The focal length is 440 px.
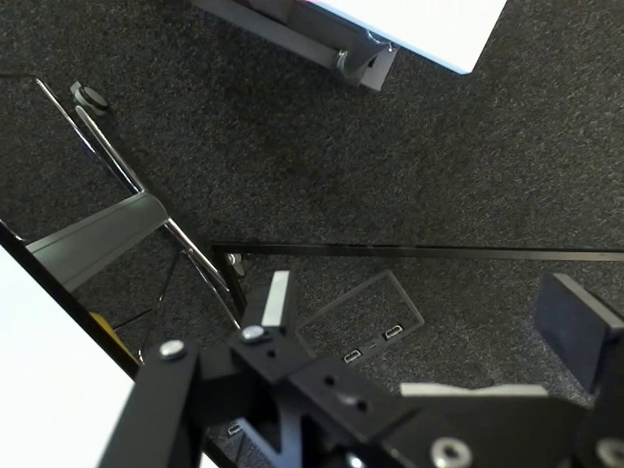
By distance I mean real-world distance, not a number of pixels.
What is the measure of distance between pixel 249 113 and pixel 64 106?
0.472 metres

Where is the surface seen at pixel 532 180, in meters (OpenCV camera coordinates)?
(0.605, -0.147, 1.199)

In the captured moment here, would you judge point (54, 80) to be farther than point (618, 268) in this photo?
No

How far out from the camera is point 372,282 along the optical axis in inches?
50.63

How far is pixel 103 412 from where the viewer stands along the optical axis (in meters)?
0.536

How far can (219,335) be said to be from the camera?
4.396 feet

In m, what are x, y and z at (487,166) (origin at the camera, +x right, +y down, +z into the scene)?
(0.477, -0.183, 1.191)

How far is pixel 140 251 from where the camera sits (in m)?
1.269

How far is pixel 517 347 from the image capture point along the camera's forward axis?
1.337 metres

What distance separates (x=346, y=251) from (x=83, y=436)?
81.1cm

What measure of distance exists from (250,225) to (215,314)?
0.965 feet

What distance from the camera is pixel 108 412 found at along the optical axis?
53.6 cm

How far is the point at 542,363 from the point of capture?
53.23 inches

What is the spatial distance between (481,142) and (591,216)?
0.387 meters

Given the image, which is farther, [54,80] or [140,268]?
[140,268]

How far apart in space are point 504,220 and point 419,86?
0.441 meters

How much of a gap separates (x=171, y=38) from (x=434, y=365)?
1173mm

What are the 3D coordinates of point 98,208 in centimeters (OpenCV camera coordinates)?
(-58.4, -6.9, 124.0)

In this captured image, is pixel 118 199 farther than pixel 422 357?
No

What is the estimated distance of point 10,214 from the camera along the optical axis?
1.246m

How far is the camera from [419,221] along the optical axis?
4.049ft
